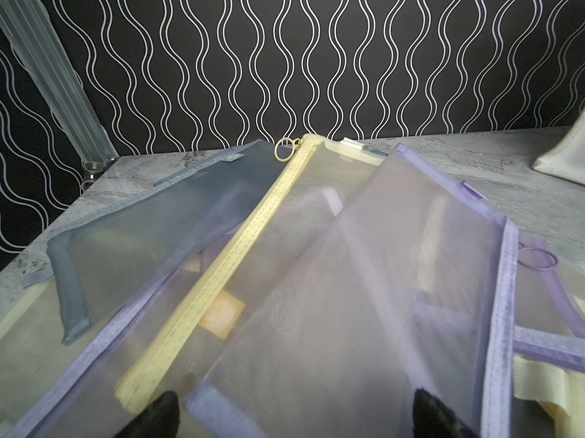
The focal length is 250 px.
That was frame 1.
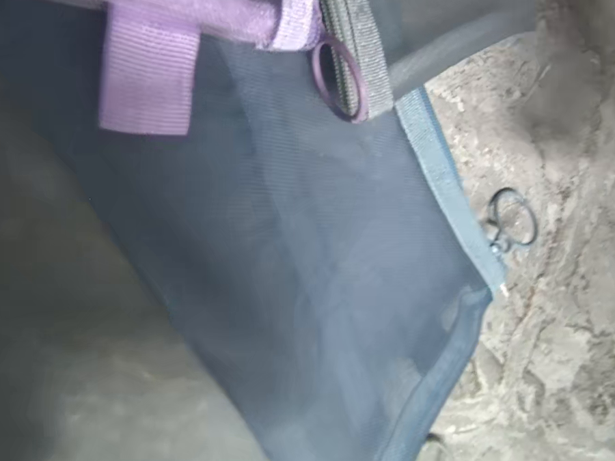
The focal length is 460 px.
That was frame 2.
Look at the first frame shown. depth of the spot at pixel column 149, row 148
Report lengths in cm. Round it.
45
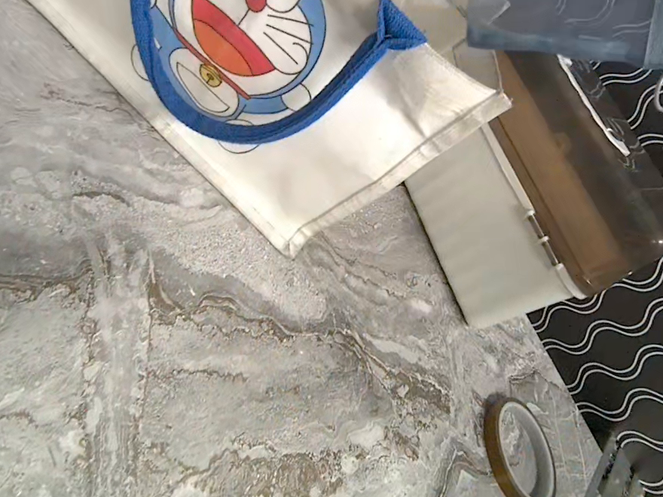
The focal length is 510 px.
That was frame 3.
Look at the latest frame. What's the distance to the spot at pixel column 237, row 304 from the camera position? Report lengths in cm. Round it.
39
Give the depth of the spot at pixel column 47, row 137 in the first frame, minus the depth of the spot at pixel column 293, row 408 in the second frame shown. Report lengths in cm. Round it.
18
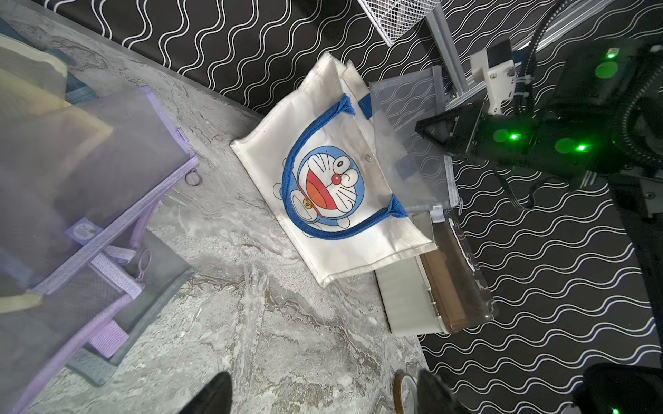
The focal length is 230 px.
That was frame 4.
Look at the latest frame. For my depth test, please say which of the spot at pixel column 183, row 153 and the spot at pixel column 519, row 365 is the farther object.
spot at pixel column 519, row 365
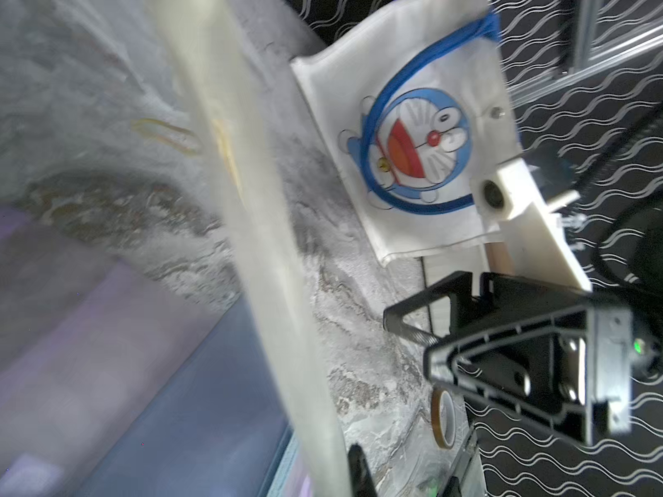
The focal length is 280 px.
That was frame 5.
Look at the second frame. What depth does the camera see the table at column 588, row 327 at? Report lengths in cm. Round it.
29
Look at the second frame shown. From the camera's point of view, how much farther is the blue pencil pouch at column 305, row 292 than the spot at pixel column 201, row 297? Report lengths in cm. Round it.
2
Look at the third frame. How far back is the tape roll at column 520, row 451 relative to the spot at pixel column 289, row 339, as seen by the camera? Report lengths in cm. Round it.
12
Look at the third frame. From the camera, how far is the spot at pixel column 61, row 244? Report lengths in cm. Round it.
31
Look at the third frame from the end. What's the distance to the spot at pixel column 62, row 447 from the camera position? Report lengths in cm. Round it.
29
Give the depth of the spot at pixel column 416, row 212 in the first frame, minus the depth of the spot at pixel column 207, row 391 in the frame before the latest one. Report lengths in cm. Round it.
12
